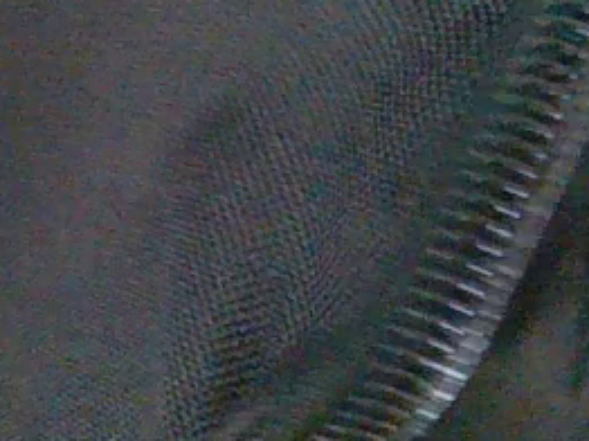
**Question:** How far is the zip at (551, 151) from the spot at pixel (194, 32)? No need to be exact. Reply in plain English.
**Answer:** About 53mm apart.

**Question:** Check the photo: how much farther is the spot at pixel (133, 91) than the zip at (551, 151)? No need to be exact. Reply in plain English.
**Answer:** 41mm behind.

**Question:** For the log: distance between the spot at pixel (504, 142) and the spot at pixel (430, 363)? No need to be exact. Reply in plain English.
**Answer:** 20mm or so.

**Question:** farther from camera: the spot at pixel (504, 142) than the spot at pixel (10, 14)?
**Answer:** No

**Question:** For the log: distance between the spot at pixel (318, 64) and the spot at pixel (34, 304)? No need to be exact. Reply in plain English.
**Answer:** approx 57mm

